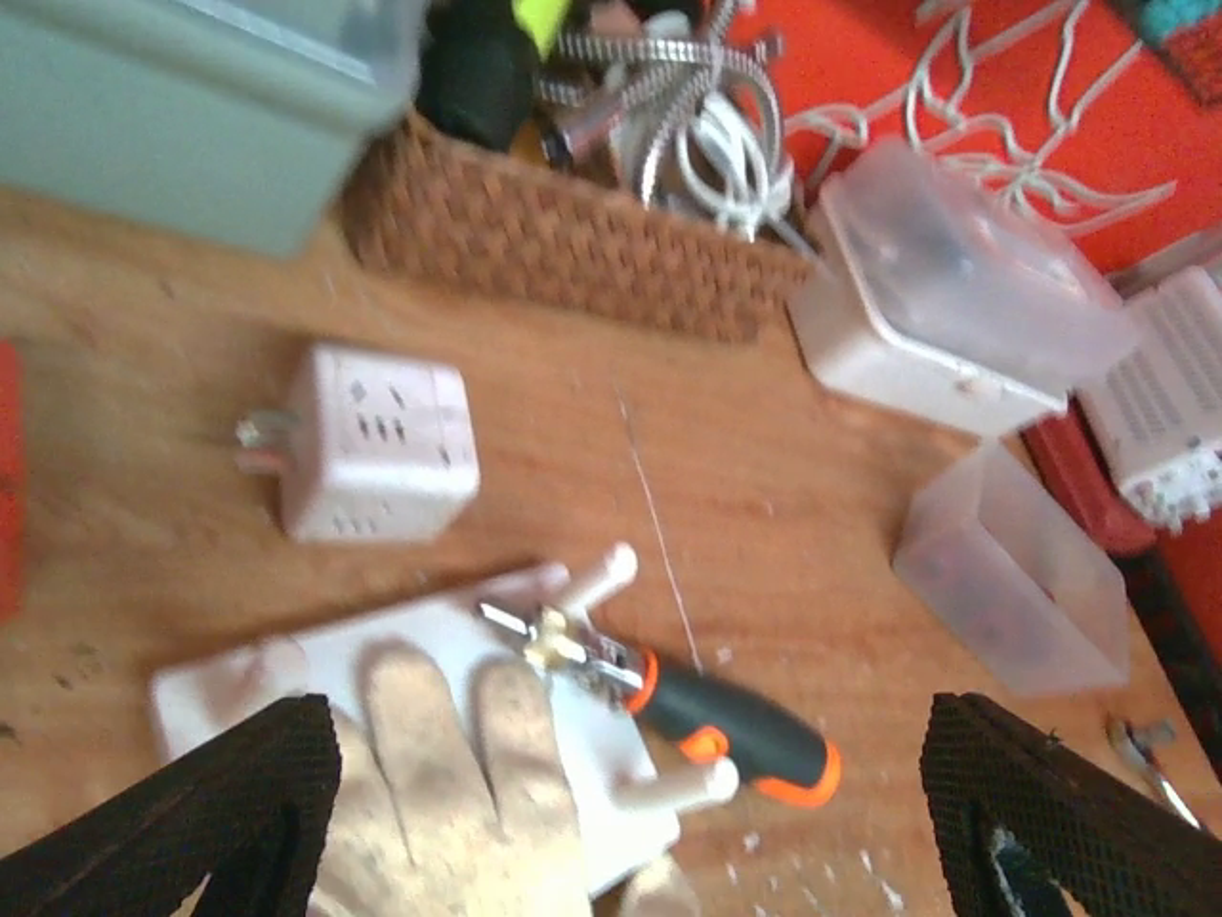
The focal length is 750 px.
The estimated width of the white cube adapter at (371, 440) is 8.4 cm.
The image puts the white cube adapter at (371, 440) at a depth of 25.3 cm.
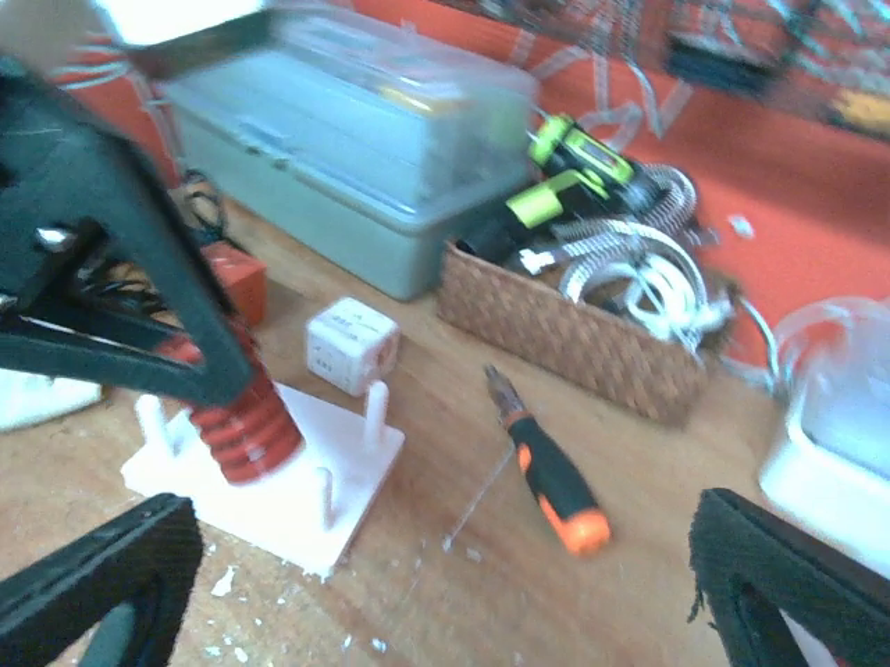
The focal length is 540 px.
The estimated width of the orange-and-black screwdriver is 3.2 cm.
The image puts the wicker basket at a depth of 50.0 cm.
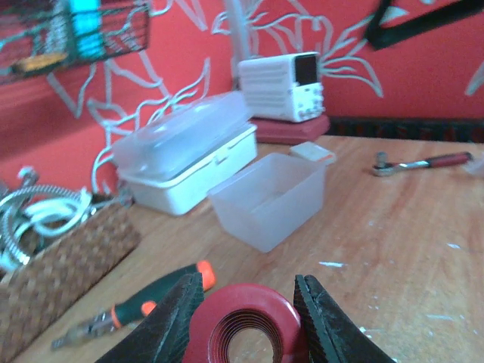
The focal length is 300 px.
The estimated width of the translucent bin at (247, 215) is 16.9 cm.
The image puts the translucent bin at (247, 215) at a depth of 36.3 cm.
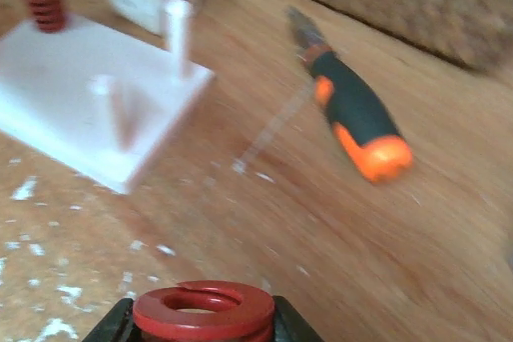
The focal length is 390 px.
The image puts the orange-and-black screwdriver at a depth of 25.2 cm.
